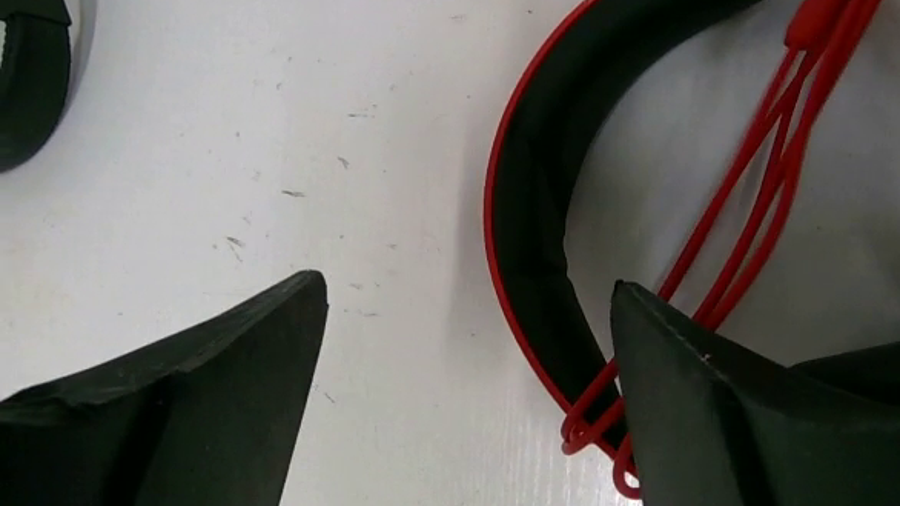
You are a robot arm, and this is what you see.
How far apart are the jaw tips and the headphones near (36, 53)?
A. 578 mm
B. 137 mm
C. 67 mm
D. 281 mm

D

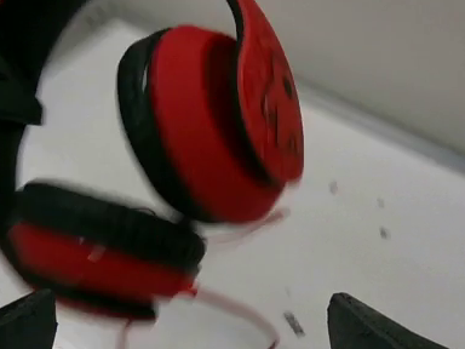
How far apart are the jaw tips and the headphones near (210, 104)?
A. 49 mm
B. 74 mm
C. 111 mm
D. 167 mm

B

